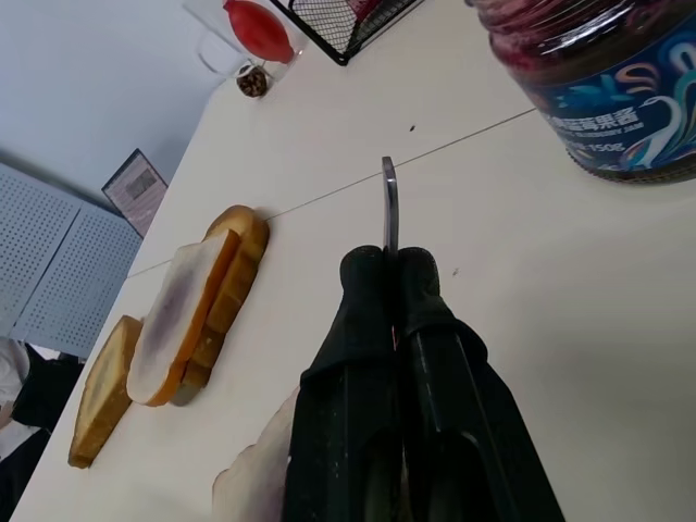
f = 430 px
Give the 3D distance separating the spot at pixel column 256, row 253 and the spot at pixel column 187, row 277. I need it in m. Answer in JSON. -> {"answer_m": 0.063}
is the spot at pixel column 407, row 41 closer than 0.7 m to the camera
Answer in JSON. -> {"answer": true}
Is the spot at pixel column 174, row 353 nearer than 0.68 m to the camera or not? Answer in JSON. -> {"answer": true}
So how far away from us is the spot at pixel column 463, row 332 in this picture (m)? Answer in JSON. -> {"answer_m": 0.071}
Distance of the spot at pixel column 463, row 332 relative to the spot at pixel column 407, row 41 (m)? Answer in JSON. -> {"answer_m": 0.293}
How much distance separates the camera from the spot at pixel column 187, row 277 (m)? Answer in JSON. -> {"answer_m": 0.337}
